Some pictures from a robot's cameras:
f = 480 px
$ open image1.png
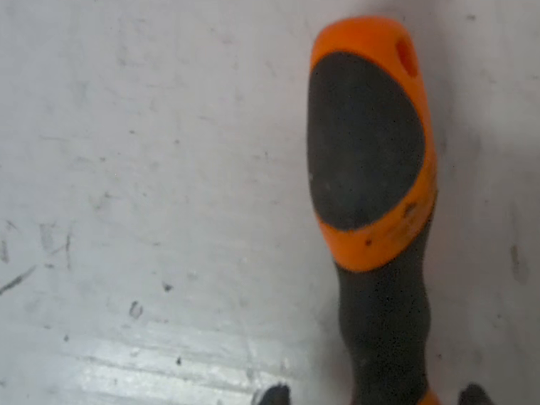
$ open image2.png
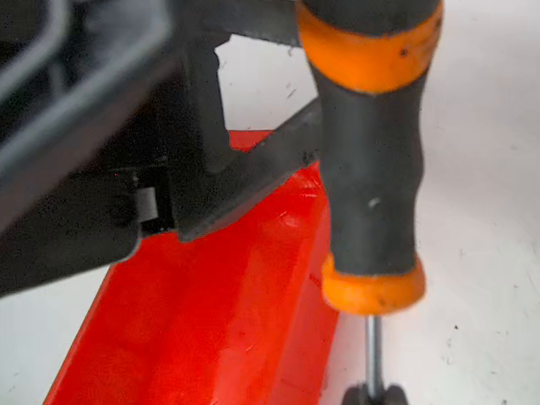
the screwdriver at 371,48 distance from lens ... 70 mm
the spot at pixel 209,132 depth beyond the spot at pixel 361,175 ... 56 mm
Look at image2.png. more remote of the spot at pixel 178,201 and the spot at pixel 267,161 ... The spot at pixel 178,201
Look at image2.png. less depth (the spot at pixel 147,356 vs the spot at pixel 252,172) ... The spot at pixel 252,172
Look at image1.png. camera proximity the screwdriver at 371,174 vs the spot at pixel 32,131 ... The screwdriver at 371,174
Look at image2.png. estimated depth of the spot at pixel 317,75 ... 78 mm
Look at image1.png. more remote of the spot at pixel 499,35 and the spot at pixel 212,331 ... The spot at pixel 212,331
